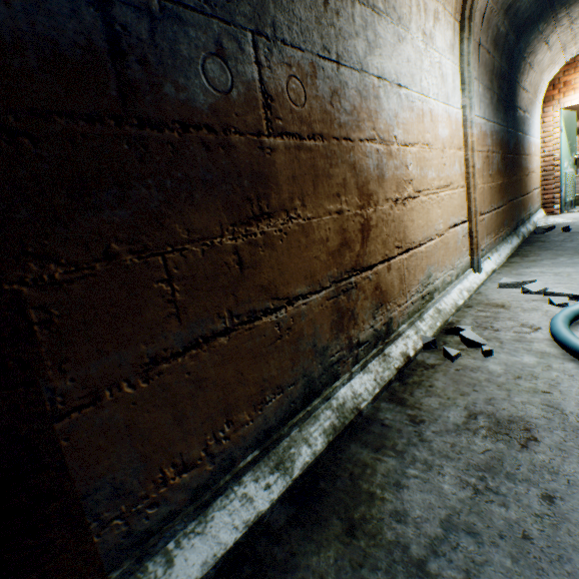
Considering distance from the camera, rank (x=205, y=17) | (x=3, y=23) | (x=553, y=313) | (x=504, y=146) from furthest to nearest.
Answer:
1. (x=504, y=146)
2. (x=553, y=313)
3. (x=205, y=17)
4. (x=3, y=23)

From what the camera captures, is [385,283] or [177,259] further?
[385,283]

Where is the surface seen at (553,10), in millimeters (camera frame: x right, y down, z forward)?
(3403, -3601, 3918)

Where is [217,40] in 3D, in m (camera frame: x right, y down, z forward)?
(-0.22, -0.78, 0.98)

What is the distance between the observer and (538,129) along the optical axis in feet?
20.8

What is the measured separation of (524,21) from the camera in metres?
3.68

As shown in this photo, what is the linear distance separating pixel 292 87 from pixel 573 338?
187 cm

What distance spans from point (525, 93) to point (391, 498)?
6.49 metres

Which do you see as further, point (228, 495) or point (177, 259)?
point (228, 495)

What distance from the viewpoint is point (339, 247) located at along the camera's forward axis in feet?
4.89

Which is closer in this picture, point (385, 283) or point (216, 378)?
point (216, 378)

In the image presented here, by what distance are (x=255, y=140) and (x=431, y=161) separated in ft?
5.51

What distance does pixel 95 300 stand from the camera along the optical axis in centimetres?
78

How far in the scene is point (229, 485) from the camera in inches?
42.3

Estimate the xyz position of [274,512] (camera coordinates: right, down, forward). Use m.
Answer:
(-0.05, 0.75, 1.12)

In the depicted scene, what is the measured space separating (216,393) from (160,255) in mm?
467

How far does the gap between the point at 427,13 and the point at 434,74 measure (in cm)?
38

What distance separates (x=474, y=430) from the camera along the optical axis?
1308 millimetres

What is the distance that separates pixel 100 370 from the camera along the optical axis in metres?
0.80

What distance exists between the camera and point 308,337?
136cm

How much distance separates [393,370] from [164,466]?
1238 millimetres

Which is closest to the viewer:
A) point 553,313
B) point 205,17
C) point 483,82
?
point 205,17

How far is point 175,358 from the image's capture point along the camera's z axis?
36.9 inches
